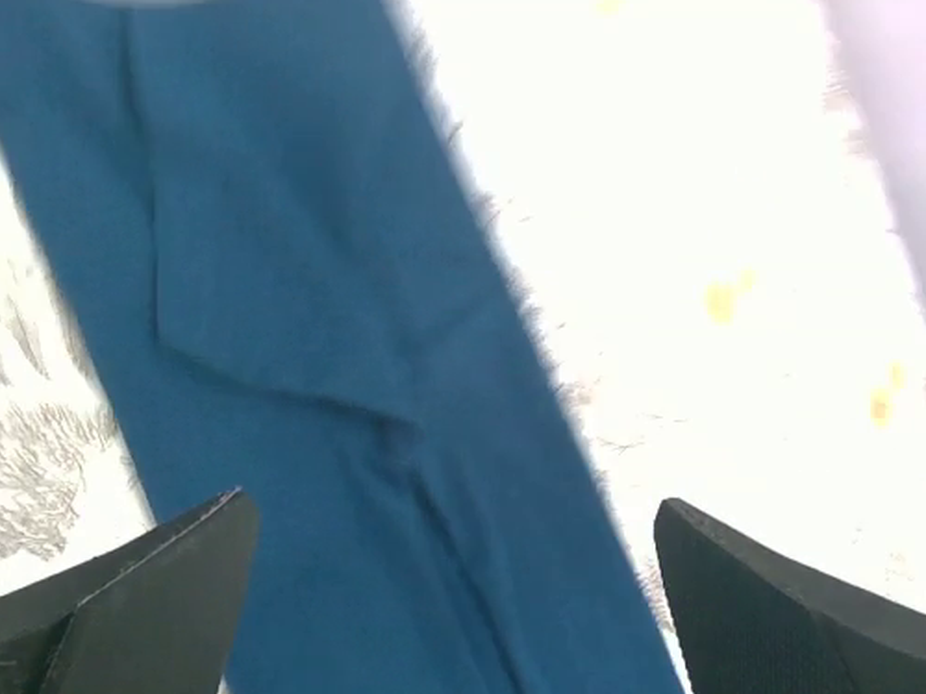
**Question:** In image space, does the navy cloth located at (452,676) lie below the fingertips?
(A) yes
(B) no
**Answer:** (A)

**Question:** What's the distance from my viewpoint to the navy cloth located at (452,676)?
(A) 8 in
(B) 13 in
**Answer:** (B)

